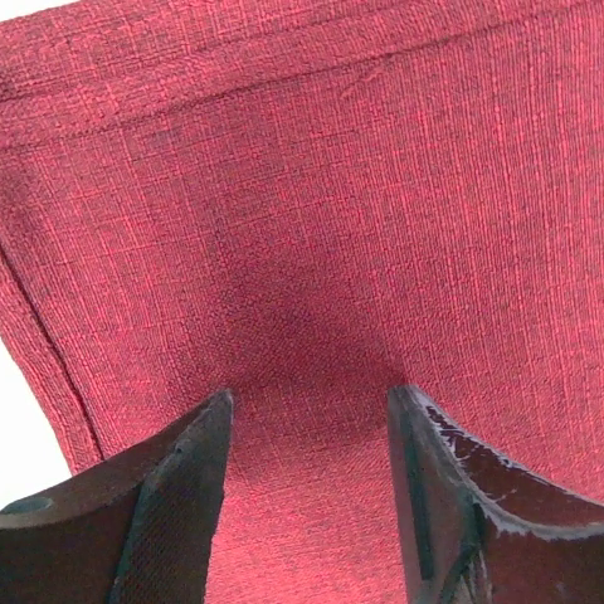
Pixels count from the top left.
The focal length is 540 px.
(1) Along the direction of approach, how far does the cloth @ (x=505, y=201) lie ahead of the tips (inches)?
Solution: For the fingertips to be even with the cloth, the arm must advance 1.1 inches.
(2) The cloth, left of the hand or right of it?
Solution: Horizontally, the cloth is offset from the gripper to the right.
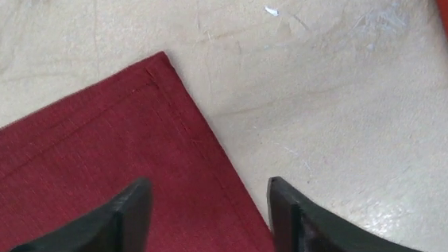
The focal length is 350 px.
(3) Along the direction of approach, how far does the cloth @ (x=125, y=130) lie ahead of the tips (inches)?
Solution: For the fingertips to be even with the cloth @ (x=125, y=130), the arm must advance 2.0 inches.
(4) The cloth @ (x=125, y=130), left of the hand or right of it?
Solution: Horizontally, the cloth @ (x=125, y=130) is offset from the gripper to the left.
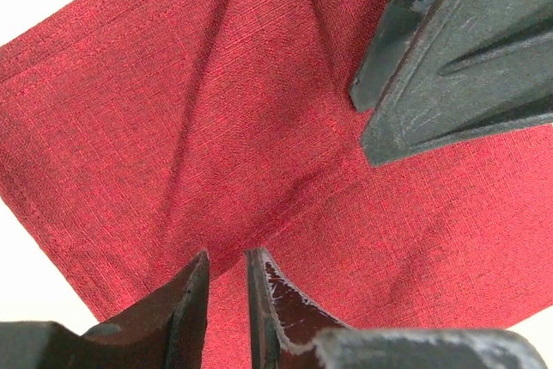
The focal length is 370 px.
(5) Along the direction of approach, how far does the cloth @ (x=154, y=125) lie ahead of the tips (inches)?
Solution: For the fingertips to be even with the cloth, the arm must advance 2.2 inches.
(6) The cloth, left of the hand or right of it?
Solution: Horizontally, the cloth is offset from the gripper to the left.
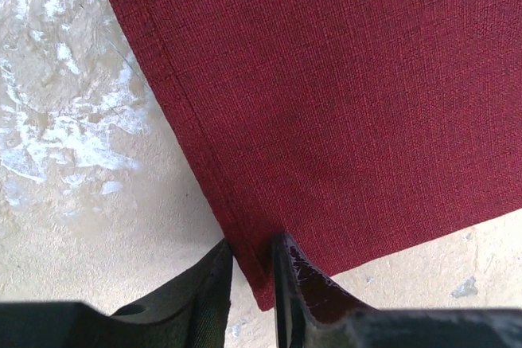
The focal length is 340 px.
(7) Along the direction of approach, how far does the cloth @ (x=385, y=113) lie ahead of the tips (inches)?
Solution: For the fingertips to be even with the cloth, the arm must advance 1.2 inches.
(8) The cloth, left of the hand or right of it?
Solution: Horizontally, the cloth is offset from the gripper to the right.
